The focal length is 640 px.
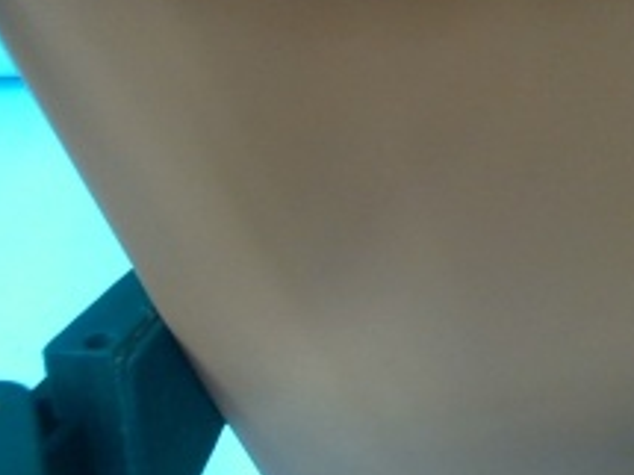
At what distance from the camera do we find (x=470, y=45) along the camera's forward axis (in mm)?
44

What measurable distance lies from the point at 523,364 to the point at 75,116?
0.165 ft

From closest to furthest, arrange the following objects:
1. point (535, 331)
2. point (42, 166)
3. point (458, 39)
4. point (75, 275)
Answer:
point (458, 39)
point (535, 331)
point (75, 275)
point (42, 166)

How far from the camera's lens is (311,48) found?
0.151 ft

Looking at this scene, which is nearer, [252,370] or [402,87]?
[402,87]

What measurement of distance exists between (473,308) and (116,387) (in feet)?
0.12

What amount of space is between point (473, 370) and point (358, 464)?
26 mm

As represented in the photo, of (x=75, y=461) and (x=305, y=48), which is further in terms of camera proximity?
(x=75, y=461)

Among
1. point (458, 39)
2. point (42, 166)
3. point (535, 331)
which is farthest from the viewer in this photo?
point (42, 166)

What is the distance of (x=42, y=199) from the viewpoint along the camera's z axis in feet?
0.79

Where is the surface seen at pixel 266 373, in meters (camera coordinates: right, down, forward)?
(-0.005, 0.016, 0.077)

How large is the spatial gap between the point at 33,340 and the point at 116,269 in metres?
0.03

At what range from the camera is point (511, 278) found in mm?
60

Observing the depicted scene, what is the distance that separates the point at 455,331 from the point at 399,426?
0.02m

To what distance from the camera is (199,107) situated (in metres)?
0.05

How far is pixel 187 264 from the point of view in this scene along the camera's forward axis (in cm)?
6.6

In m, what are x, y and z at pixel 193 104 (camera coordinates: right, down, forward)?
(-0.009, -0.010, 0.051)

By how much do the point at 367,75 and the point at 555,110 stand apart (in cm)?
1.5

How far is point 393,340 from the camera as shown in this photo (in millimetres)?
69

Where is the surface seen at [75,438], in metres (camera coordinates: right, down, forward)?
(-0.024, 0.020, 0.072)

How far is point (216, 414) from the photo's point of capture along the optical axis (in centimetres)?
9.0

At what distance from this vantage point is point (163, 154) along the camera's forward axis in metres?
0.06
